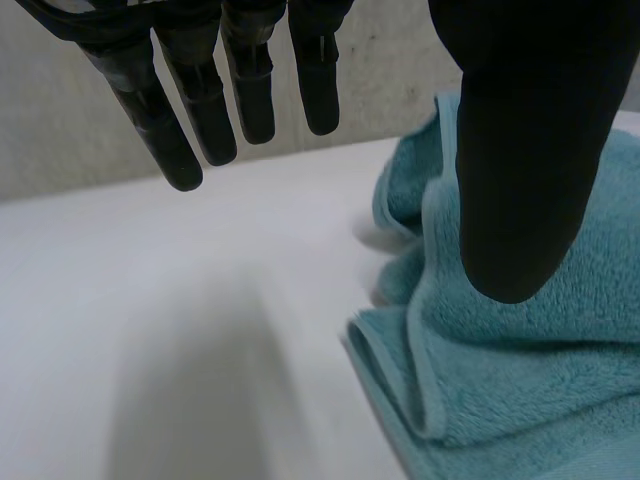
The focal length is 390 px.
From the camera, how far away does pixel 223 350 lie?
32.1cm

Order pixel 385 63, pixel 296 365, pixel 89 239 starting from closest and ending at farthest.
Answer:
1. pixel 296 365
2. pixel 89 239
3. pixel 385 63

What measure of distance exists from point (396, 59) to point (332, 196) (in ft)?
0.987

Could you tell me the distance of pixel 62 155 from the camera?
21.82 inches

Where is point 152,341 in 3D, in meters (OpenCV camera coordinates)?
(-0.145, 0.085, 0.336)

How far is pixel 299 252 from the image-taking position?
0.427 meters

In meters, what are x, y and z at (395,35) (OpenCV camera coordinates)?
(0.123, -0.343, 0.643)

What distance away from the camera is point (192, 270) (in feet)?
1.337

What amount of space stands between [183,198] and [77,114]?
190 millimetres

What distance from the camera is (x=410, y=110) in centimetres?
71.0

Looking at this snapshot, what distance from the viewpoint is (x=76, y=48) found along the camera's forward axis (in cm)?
50.9

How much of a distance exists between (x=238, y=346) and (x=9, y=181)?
0.462 meters

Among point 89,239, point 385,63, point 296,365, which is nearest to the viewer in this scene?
point 296,365

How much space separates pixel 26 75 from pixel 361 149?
485mm

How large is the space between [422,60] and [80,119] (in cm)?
54.9

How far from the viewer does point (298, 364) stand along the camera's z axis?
0.307 metres

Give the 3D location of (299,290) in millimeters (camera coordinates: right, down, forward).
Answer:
(-21, 45, 377)

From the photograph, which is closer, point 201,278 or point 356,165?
point 201,278

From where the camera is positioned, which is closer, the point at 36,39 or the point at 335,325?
the point at 335,325

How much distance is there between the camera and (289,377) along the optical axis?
0.978ft

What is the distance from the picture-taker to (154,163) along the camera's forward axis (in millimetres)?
600

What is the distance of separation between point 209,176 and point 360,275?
1.053ft

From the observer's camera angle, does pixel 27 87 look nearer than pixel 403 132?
Yes
